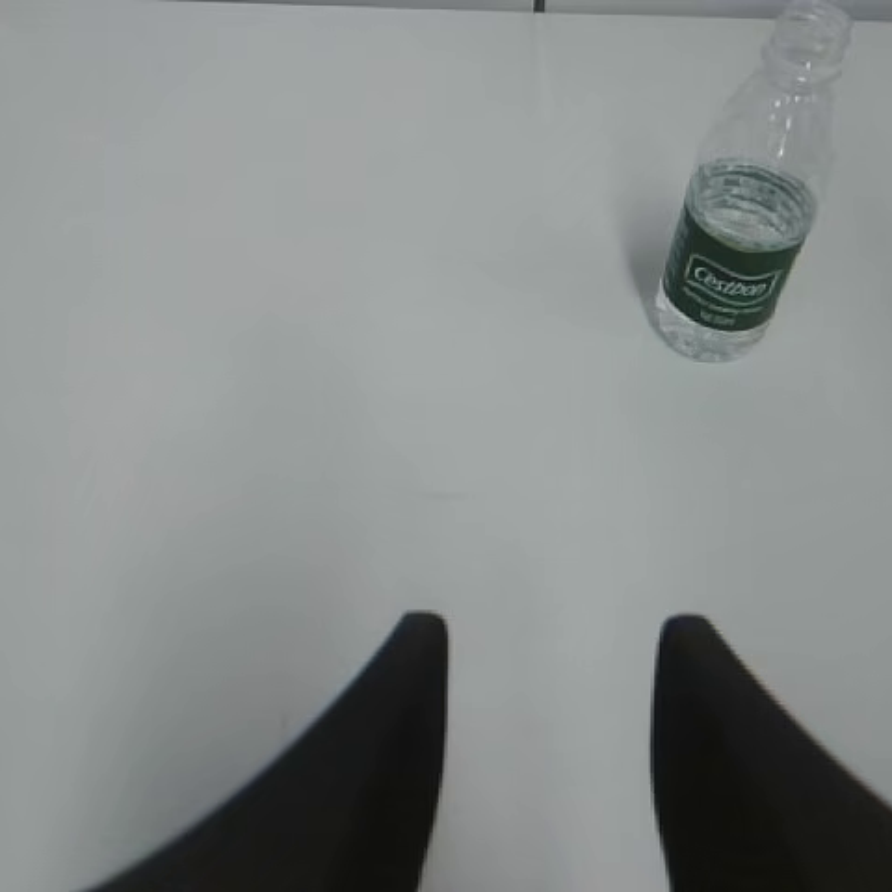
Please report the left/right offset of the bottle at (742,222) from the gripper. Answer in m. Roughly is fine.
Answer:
right 0.08 metres
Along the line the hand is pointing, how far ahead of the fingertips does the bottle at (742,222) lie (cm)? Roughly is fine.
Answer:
31 centimetres
